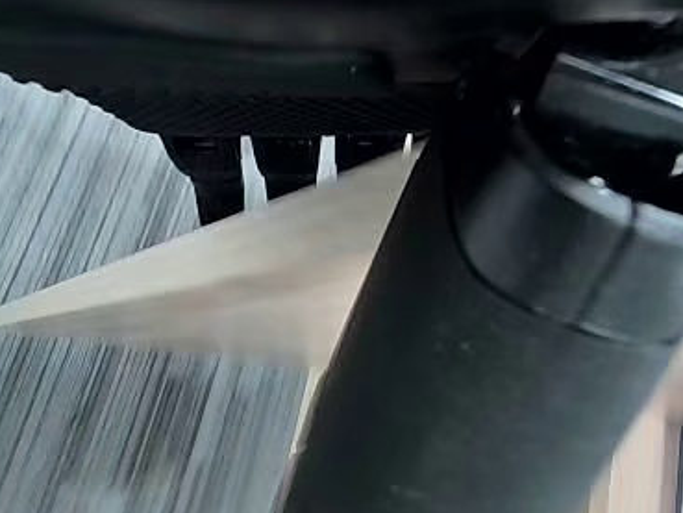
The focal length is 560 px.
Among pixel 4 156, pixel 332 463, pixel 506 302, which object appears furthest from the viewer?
pixel 4 156

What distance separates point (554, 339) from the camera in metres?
0.061

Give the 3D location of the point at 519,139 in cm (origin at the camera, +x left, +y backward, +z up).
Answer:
(-1.8, -5.7, 1.2)

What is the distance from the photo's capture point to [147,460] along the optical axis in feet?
2.272

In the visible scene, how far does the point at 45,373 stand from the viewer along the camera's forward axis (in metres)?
0.634

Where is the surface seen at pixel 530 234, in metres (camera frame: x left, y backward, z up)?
(-0.019, -0.058, 0.002)

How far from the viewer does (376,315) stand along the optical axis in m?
0.071

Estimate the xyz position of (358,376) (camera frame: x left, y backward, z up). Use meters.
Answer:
(-0.002, -0.075, -0.016)

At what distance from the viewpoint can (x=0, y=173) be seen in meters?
0.621

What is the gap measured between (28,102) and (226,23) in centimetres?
70.0

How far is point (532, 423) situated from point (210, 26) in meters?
0.056

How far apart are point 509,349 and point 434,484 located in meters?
0.023

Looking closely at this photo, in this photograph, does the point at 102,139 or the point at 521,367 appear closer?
the point at 521,367

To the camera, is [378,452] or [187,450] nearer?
[378,452]

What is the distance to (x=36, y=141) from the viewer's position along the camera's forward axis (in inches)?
25.26

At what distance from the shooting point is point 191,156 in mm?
117

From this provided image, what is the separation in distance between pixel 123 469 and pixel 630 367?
723mm

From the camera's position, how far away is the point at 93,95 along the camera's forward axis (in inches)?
2.78

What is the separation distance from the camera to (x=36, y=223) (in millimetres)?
638

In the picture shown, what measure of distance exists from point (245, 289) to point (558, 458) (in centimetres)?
9.9

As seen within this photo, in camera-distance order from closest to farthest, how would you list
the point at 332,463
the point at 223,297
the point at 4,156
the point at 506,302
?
the point at 506,302
the point at 332,463
the point at 223,297
the point at 4,156

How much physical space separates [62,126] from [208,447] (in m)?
0.437

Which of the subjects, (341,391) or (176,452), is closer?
(341,391)
